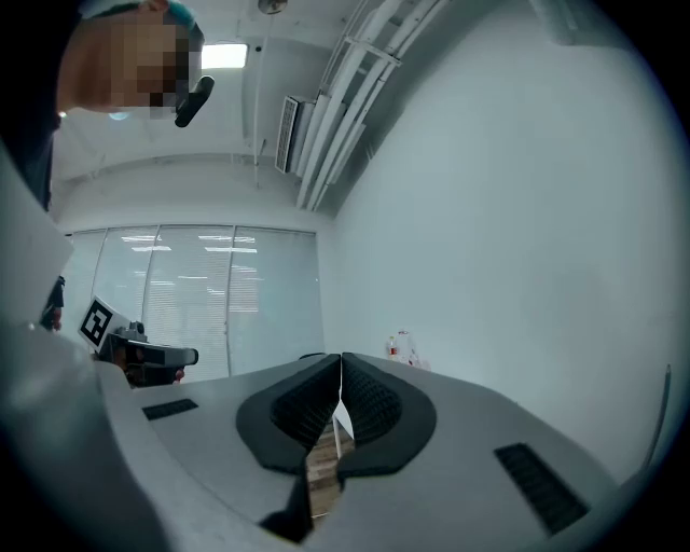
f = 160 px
How far back from the lens is the spot at (402, 321) in m? Answer in a sentence.
The distance from the camera to the spot at (402, 321) is 1.07 m.

How far does the spot at (279, 223) sit from the spot at (297, 302) in m? Answer in a sentence.
The estimated distance from the spot at (279, 223) to the spot at (297, 302) is 1.10 m.

How far is the spot at (297, 302) from where the picture was taken in m? Answer in a sentence.
From the viewpoint of this photo, the spot at (297, 302) is 1.91 m away.

Distance, the spot at (350, 222) to the spot at (232, 285) in m? Answer in a sentence.
The straight-line distance between the spot at (350, 222) and the spot at (232, 285) is 1.57 m.

Compute the depth of the spot at (343, 127) in camera coordinates. (Unit: m) Answer in a sentence.
The distance from the camera to the spot at (343, 127) is 1.20 m.

What's the spatial distance between the spot at (343, 127) and the spot at (225, 333) in m? Reply in plain English.
Straight-line distance, the spot at (343, 127) to the spot at (225, 333): 2.40 m.

I'd like to know which is nearer the camera: the spot at (279, 223) or the spot at (232, 285). Answer in a sentence.
From the camera's viewpoint, the closer of the spot at (279, 223) and the spot at (232, 285) is the spot at (232, 285).

